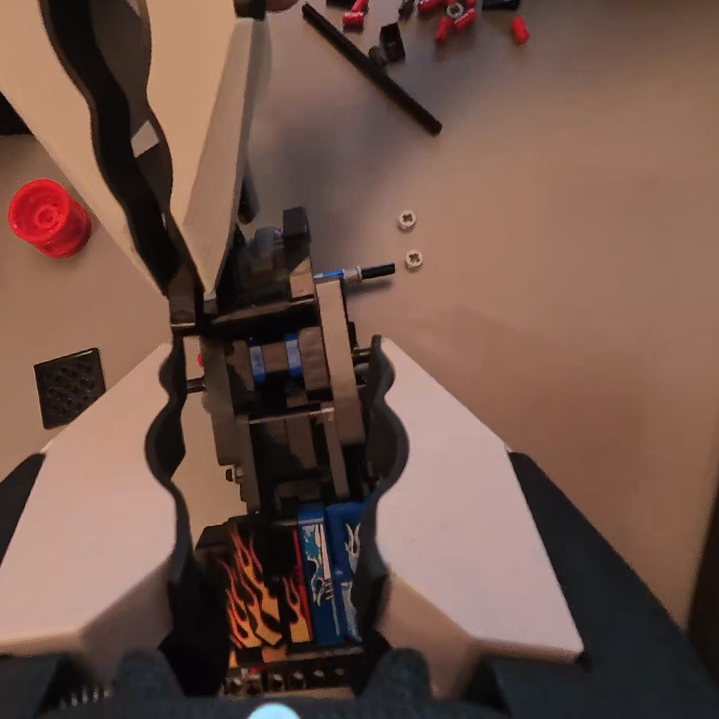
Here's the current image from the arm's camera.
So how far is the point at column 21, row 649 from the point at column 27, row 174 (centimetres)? About 26.4cm
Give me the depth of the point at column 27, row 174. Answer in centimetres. About 23.8cm
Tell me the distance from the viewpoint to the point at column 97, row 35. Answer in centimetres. About 12.0cm
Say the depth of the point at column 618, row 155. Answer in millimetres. About 242mm
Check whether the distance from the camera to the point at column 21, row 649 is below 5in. Yes
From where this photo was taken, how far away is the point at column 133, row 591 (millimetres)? About 60mm
